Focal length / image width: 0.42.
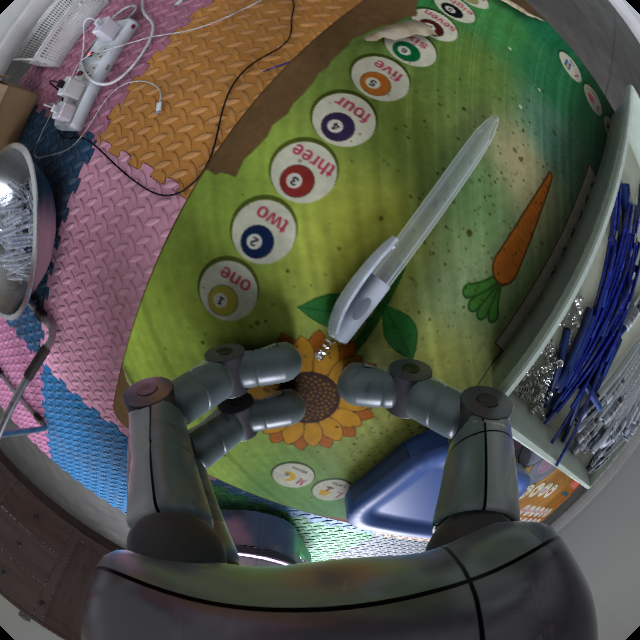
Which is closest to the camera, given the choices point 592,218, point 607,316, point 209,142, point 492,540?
point 492,540

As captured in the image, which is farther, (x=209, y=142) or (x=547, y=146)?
(x=209, y=142)

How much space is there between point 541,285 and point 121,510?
1321 millimetres

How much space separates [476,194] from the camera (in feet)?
0.309

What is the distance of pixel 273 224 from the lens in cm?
9.6

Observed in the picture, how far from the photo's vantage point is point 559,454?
13.3 centimetres

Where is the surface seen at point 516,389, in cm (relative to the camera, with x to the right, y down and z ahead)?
(11.4, 4.0, 12.2)

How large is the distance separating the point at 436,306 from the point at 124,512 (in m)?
1.271

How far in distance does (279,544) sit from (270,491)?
57.9 centimetres

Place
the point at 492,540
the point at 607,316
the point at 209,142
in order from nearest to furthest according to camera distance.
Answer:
the point at 492,540 < the point at 607,316 < the point at 209,142

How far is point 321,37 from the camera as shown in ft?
0.223

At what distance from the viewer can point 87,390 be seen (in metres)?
0.466

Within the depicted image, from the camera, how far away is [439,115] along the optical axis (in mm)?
82

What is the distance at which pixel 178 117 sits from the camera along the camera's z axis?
308 mm

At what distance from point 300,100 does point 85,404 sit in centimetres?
79.3

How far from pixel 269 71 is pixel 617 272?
0.507 meters

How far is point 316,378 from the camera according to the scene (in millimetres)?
119

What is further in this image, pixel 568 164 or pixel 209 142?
pixel 209 142

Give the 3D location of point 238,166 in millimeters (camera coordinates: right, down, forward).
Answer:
(-31, -59, 88)

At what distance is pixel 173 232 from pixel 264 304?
50 millimetres

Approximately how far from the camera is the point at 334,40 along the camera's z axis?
6.9 cm

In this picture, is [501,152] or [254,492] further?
[254,492]

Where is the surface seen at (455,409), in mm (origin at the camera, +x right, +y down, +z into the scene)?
(45, 30, 78)
